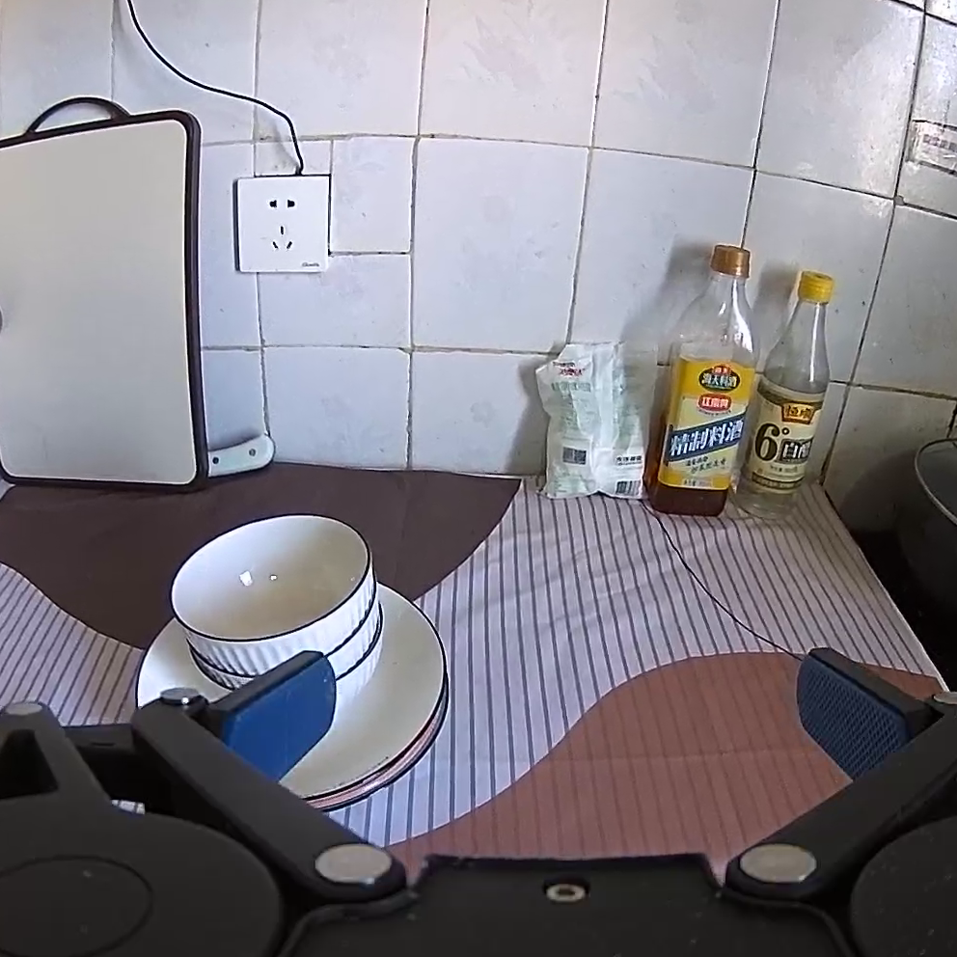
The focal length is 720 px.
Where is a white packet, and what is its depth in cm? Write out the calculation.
Position in the image: (593, 390)
Endpoints: (596, 344), (596, 492)
Size in the image = 492 − 344 = 148 px
Real size ≈ 14.2 cm
Distance = focal length × real size / size in the image = 720 × 14.2 / 148 = 69.1 cm
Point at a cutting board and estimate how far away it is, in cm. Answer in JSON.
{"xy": [84, 215], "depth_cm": 52.5}
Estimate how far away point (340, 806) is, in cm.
35.5
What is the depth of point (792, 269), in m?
0.65
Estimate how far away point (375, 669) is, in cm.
43.7
